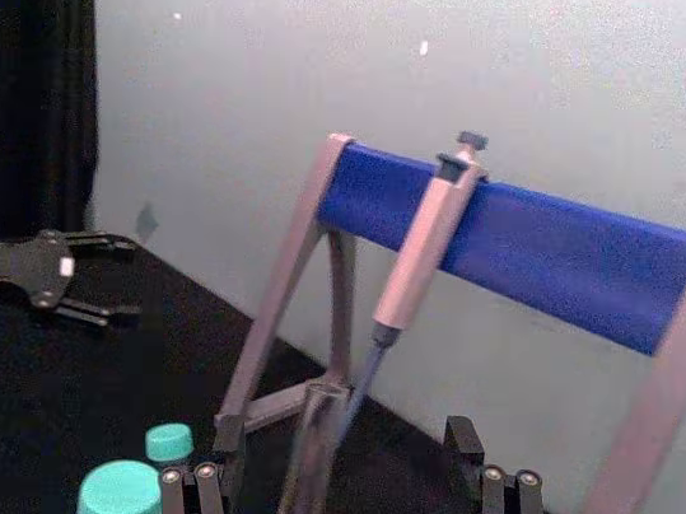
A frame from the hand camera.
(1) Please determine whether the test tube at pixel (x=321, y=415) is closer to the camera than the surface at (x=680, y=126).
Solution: Yes.
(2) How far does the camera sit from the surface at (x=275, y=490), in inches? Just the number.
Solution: 15.3
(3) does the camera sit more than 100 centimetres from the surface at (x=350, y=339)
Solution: No.
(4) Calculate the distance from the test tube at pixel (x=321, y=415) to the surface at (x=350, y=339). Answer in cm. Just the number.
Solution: 32.6
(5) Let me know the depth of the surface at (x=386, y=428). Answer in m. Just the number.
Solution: 0.499
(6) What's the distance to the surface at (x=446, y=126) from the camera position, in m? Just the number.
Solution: 0.471
